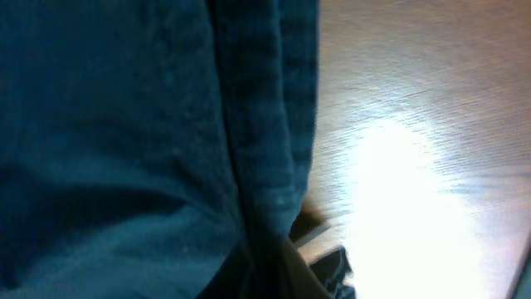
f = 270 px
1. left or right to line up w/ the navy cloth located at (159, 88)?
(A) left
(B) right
A
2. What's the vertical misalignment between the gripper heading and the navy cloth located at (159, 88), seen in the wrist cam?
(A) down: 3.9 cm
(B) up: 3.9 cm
B
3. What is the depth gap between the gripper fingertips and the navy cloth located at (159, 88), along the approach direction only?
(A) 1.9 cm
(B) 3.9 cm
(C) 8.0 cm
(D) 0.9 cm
C
